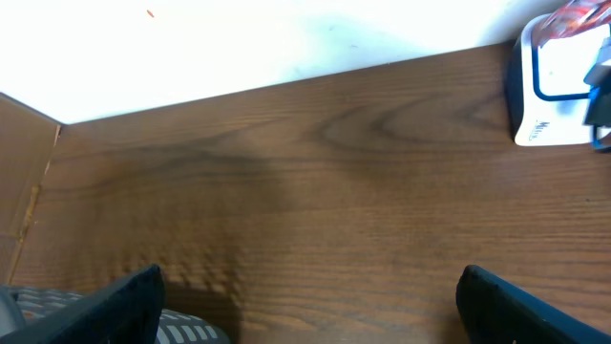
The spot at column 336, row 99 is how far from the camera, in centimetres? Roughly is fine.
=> about 46 cm
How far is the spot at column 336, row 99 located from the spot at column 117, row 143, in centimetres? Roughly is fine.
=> about 40 cm
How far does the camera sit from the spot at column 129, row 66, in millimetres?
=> about 463 mm
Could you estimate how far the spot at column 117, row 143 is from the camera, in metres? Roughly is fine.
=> about 0.55 m
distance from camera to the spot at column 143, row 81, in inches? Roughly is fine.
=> about 20 in
